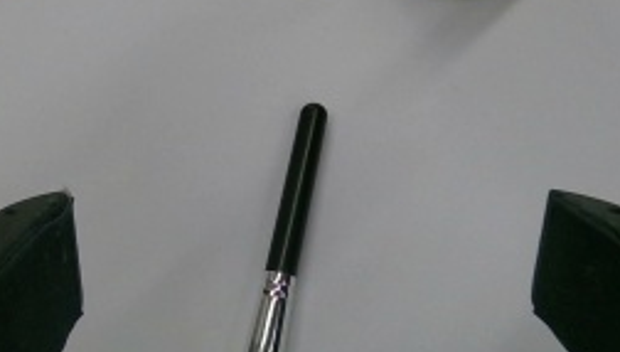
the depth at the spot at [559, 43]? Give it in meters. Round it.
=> 0.24 m
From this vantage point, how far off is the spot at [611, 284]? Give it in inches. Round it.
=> 3 in
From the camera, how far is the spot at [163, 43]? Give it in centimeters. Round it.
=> 25 cm
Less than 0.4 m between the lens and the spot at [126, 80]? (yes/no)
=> yes
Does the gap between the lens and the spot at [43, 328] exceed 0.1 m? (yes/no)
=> no
